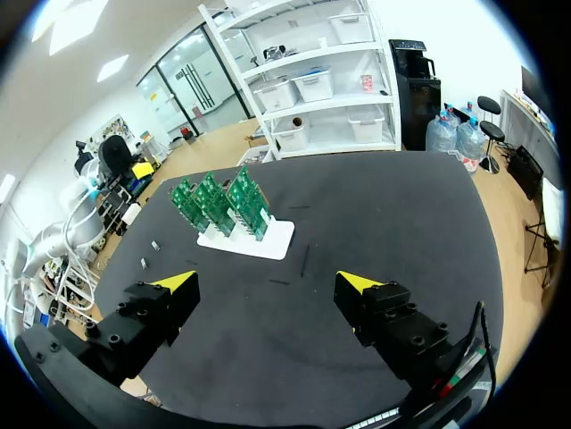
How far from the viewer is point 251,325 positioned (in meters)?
0.251

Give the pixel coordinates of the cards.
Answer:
(223, 201)

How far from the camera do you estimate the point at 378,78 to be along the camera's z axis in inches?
46.41

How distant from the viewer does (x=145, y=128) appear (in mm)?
3331

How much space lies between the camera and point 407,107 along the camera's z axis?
3.329ft

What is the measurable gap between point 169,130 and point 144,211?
4143 millimetres

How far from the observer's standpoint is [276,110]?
1.394 meters

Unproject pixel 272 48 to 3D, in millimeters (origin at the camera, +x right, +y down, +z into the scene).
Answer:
(-7, -1177, 1018)

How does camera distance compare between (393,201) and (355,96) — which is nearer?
(393,201)

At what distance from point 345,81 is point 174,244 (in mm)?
1784

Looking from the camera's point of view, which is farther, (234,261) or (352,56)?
(352,56)

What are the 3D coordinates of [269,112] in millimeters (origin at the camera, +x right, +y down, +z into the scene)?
(-31, -799, 1422)

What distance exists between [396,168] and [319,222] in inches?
8.64

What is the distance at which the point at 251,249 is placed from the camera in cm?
35.2

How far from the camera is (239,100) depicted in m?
3.022

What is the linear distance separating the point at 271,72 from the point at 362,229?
1.841 meters

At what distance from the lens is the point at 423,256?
21.3 centimetres

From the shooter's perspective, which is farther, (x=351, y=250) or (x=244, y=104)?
(x=244, y=104)
